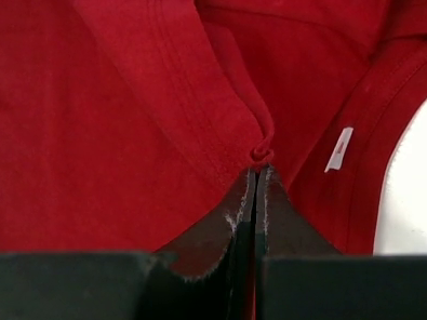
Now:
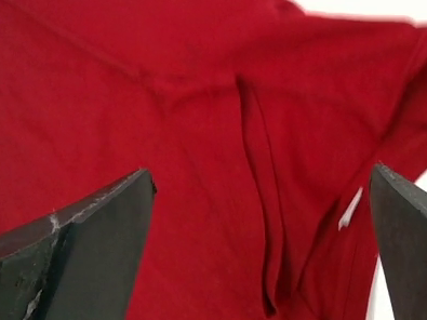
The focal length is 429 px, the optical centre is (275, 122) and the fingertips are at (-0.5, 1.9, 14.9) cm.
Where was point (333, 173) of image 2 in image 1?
[315, 109]
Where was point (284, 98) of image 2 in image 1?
[251, 22]
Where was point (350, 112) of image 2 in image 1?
[330, 29]
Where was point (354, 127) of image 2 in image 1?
[335, 48]
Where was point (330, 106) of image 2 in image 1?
[305, 24]
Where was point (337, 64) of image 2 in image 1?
out of view
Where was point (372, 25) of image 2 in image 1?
out of view
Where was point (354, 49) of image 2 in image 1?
out of view
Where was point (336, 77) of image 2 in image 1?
out of view
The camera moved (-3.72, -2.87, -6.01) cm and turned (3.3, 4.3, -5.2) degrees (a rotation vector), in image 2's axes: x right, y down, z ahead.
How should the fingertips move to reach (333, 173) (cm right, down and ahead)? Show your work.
In image 1: (315, 109)
Lens distortion: small
Without the rotation = (315, 109) rotated by (-3.3, -4.3, 5.2) degrees = (283, 136)
Parallax in x = 283 - 333 = -50 px
Pixels from centre = 283 - 275 = 8 px
Depth = (focal length · move right - pixels from centre · move ahead) / parallax = (429 · (-3.72) - 8 · (-6.01)) / (-50) = (-1595.88 - (-48.08)) / (-50) = -1547.8 / (-50) = 31.0 cm
Right of the camera = (x - centre x) · depth / focal length = (333 - 275) · 31.0 / 429 = 4.2 cm
Down from the camera = (y - centre y) · depth / focal length = (173 - 122) · 31.0 / 429 = 3.7 cm
Offset = (right, down, depth) - fingertips = (4.2, 3.7, 31.0) - (-0.5, 1.9, 14.9) = (4.7, 1.8, 16.1) cm
Between the fingers? no
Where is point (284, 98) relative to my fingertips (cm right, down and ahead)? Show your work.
In image 1: (251, 22)
Lens distortion: small
Without the rotation = (251, 22) rotated by (-3.3, -4.3, 5.2) degrees = (227, 44)
Parallax in x = 227 - 284 = -57 px
Pixels from centre = 227 - 275 = -48 px
Depth = (focal length · move right - pixels from centre · move ahead) / parallax = (429 · (-3.72) - (-48) · (-6.01)) / (-57) = (-1595.88 - 288.48) / (-57) = -1884.36 / (-57) = 33.1 cm
Right of the camera = (x - centre x) · depth / focal length = (284 - 275) · 33.1 / 429 = 0.7 cm
Down from the camera = (y - centre y) · depth / focal length = (98 - 122) · 33.1 / 429 = -1.9 cm
Offset = (right, down, depth) - fingertips = (0.7, -1.9, 33.1) - (-0.5, 1.9, 14.9) = (1.2, -3.8, 18.2) cm
Between the fingers? no
